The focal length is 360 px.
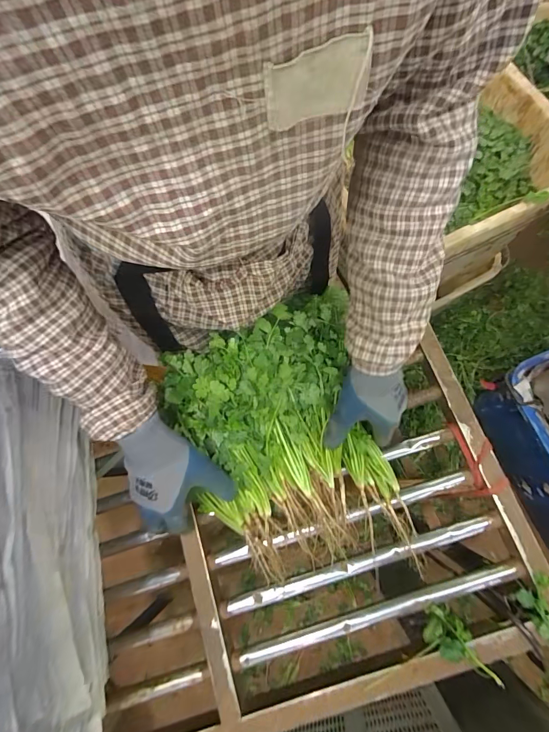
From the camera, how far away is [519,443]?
3.314 ft

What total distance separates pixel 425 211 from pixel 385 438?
0.275 m

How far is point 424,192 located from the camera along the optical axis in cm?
32.1

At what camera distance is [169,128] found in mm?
204

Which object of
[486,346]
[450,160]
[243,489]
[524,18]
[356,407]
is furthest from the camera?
[486,346]

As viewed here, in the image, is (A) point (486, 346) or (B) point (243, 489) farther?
(A) point (486, 346)

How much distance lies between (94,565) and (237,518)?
20.8cm

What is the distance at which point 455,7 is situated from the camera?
0.220 m

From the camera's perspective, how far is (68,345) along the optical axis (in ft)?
1.116

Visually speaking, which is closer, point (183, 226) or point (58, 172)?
point (58, 172)

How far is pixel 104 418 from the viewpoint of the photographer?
368 millimetres

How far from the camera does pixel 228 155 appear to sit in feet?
0.755

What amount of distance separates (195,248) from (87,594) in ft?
1.502

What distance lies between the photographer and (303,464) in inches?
18.77

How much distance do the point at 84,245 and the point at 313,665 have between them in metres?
1.381

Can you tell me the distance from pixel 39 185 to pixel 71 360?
0.634ft

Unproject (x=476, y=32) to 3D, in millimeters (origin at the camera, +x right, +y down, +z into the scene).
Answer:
(140, -231, 247)

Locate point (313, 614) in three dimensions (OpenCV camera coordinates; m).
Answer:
(0.129, 0.830, 1.194)

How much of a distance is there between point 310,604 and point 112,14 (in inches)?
56.72

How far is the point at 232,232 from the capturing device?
0.943 ft

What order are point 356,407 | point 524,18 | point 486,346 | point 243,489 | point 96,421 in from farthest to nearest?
point 486,346, point 243,489, point 356,407, point 96,421, point 524,18

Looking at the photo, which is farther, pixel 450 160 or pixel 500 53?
pixel 450 160

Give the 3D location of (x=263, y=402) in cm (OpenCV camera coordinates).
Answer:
(-1.4, 4.7, 46.7)
